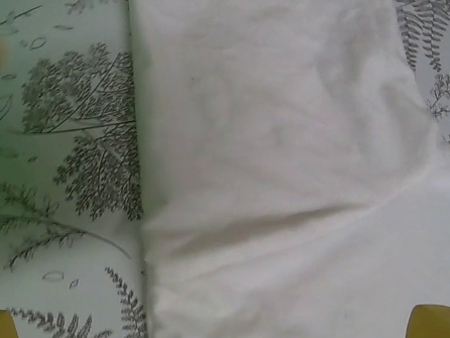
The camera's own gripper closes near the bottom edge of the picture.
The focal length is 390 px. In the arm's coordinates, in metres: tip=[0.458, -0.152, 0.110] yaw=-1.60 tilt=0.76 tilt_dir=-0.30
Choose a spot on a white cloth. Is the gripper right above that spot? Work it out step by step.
White cloth: at (314, 211)
Going straight down, the gripper lands at: (163, 311)
Gap right in the image ≈ 0.079 m
Gap up in the image ≈ 0.048 m
Image right, in the arm's axes = (cos(yaw), sin(yaw)) = (cos(-1.60), sin(-1.60)) = (-0.029, -1.000)
Image up, in the arm's axes = (-sin(yaw), cos(yaw)) = (1.000, -0.029)
Move = gap right × image right + gap up × image up = 0.079 × (-0.029, -1.000) + 0.048 × (1.000, -0.029) = (0.046, -0.080) m
New position = tip + move = (0.458, -0.152) + (0.046, -0.080) = (0.504, -0.232) m
Distance to move = √(0.046² + (-0.080)²) = 0.092 m
Lined up (within 0.02 m)? 0.092 ≥ 0.02, so no
